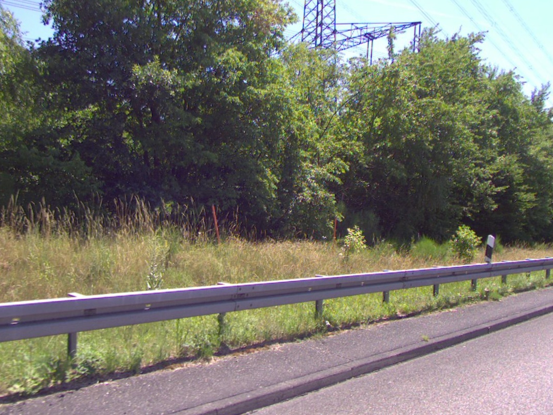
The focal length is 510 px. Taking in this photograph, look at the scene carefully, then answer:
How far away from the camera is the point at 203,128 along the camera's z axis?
16823 mm

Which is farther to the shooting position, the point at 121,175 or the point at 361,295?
the point at 121,175

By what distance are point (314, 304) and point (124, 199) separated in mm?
6681

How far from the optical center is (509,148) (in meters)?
36.6

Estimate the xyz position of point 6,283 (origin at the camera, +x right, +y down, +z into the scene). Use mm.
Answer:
(-4067, 1100, 7154)

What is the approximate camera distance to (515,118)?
132 ft

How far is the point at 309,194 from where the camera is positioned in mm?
18098

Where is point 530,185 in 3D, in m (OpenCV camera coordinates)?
(16.62, -1.32, 37.47)

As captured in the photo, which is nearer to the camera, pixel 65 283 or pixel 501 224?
pixel 65 283

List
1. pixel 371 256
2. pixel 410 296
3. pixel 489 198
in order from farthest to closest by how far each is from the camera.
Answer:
pixel 489 198 → pixel 371 256 → pixel 410 296

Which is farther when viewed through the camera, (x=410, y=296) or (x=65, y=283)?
(x=410, y=296)

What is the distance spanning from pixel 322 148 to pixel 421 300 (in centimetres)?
1218

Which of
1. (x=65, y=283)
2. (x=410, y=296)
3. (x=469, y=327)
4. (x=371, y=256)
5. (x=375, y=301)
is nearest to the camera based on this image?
(x=65, y=283)

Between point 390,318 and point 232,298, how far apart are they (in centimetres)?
339

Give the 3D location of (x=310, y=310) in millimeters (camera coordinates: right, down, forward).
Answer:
(453, 1388, 7229)

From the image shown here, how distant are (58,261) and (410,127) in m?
19.6

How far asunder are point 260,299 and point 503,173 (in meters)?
29.0

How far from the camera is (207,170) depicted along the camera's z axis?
783 inches

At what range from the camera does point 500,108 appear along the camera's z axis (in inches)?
1389

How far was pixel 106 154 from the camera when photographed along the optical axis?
1303cm

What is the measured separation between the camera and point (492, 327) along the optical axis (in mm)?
8633

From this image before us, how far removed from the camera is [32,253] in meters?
8.10

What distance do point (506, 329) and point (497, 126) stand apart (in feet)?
90.9
